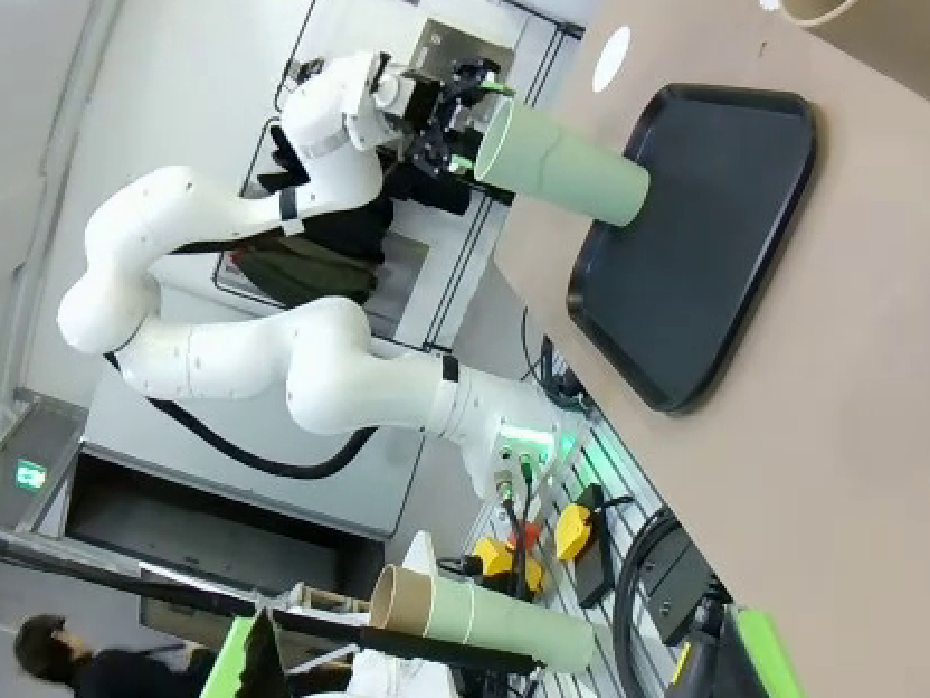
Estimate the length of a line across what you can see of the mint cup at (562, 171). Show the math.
Physical size ≈ 6.9 cm
Opposite edges: (552, 202), (575, 134)
Apparent size = √((575 - 552)² + (202 - 134)²) = 72 px
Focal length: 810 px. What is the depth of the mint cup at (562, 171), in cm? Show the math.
Distance = focal length · physical size / apparent size = 810 · 6.9 / 72 = 77.6 cm
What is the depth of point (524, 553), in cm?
106.4
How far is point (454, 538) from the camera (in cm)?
382.5
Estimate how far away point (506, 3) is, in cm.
396.7
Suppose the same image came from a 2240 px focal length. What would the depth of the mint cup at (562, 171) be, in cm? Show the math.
Distance = focal length · physical size / apparent size = 2240 · 6.9 / 72 = 214.7 cm
